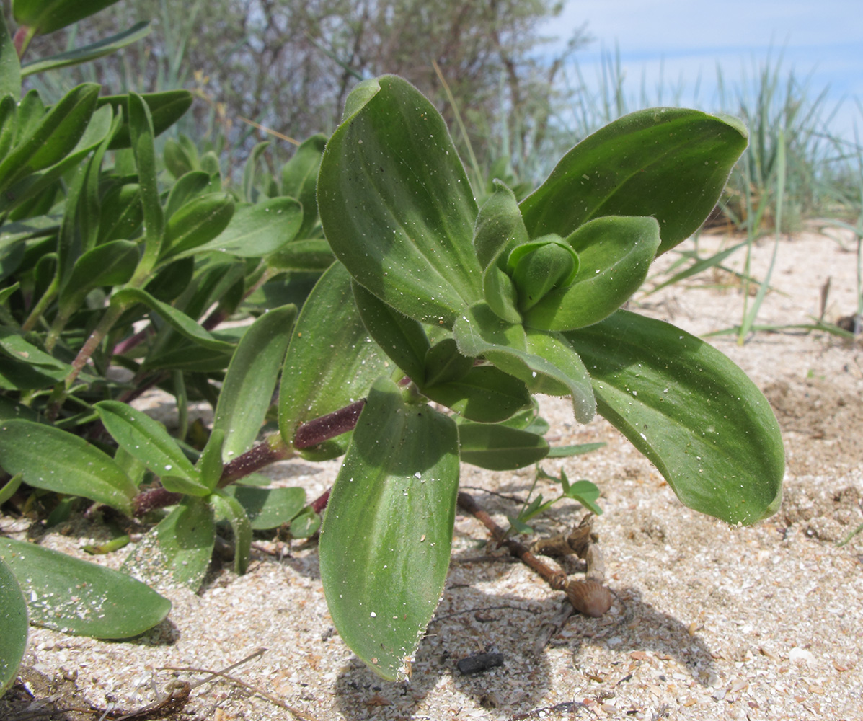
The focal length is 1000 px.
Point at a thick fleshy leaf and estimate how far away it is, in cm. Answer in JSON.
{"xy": [390, 529], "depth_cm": 24.5}
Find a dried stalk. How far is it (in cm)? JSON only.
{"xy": [556, 580], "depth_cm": 30.1}
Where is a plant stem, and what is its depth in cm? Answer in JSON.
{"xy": [265, 457], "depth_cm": 28.9}
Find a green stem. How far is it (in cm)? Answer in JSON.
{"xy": [83, 358], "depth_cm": 30.9}
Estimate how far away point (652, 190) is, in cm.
25.1
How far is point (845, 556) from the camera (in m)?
0.319
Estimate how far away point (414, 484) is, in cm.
25.0
